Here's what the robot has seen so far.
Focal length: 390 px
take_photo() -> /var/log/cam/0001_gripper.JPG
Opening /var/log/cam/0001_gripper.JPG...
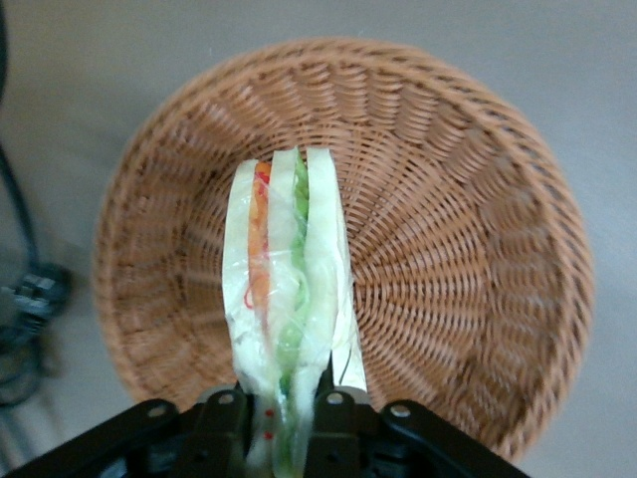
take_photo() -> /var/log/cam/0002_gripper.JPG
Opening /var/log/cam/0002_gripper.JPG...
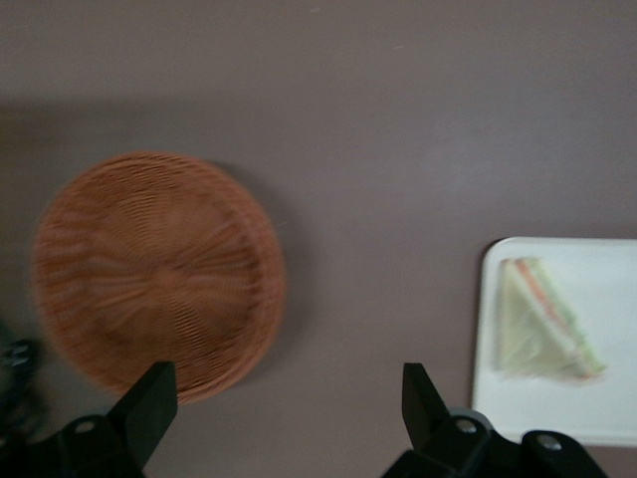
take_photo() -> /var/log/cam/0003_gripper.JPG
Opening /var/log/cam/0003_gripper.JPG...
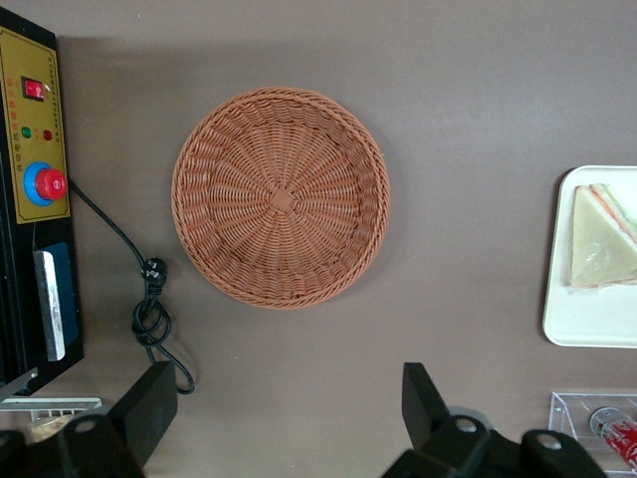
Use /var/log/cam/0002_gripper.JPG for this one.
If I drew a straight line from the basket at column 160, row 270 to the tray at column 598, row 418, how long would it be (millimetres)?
Around 591 mm.
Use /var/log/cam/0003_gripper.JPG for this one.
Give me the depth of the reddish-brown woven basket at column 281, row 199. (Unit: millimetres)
Around 554 mm.
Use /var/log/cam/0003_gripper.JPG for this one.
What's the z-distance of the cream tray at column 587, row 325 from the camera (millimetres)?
Around 570 mm.
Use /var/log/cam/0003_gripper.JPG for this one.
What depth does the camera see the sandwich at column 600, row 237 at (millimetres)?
Around 545 mm.
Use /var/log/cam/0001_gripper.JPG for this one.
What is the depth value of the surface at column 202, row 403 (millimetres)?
Around 117 mm.
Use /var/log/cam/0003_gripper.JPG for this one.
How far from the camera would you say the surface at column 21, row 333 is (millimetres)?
Around 481 mm.
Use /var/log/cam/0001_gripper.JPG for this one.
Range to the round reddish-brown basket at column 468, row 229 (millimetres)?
Around 245 mm.
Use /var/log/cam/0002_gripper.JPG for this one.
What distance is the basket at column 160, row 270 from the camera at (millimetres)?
Around 479 mm.
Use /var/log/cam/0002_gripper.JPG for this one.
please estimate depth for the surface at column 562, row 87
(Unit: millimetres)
Around 454 mm.
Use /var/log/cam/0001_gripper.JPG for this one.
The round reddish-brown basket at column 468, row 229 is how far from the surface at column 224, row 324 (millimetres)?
Around 181 mm.
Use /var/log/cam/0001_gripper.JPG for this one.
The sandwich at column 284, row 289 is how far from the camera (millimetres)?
Around 133 mm.
